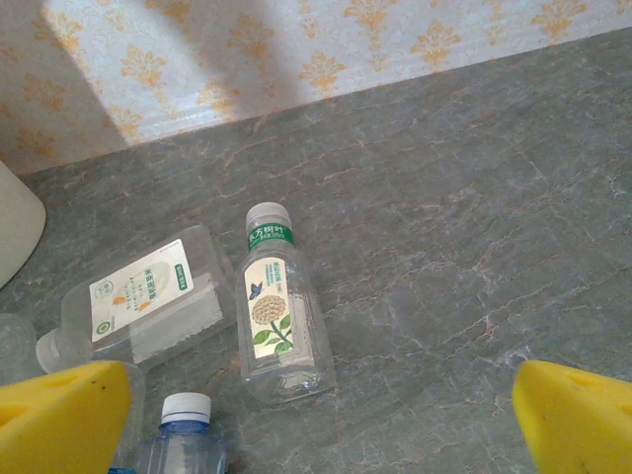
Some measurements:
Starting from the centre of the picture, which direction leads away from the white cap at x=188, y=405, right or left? right
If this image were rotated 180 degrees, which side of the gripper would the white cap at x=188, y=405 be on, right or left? right
